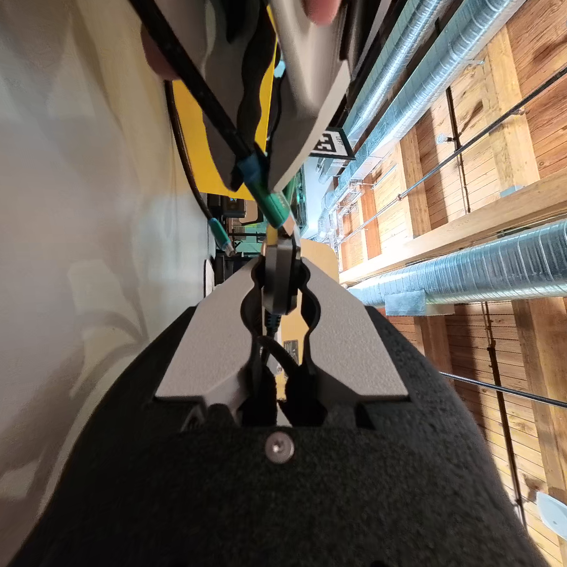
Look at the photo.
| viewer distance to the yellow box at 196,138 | 301 millimeters |
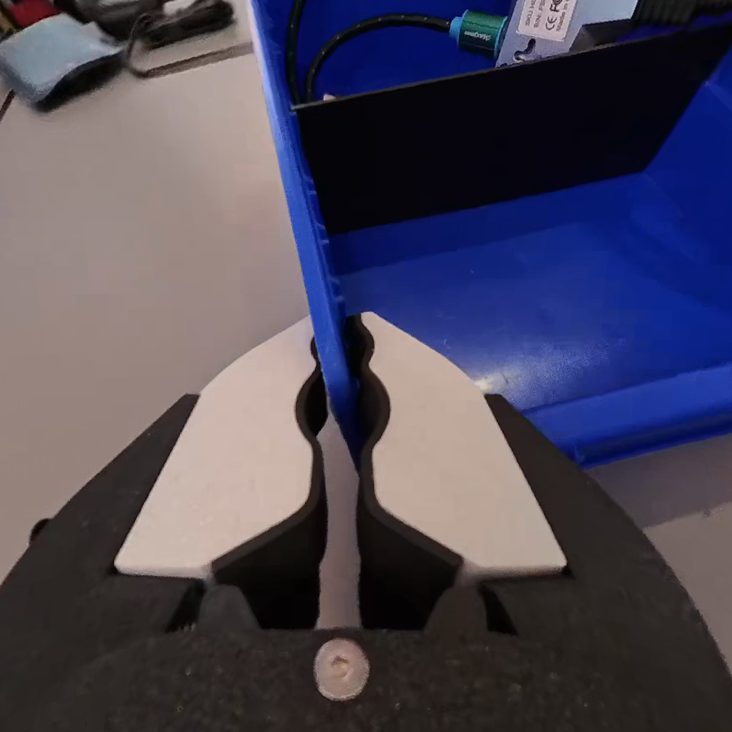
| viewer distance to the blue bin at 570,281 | 227 millimeters |
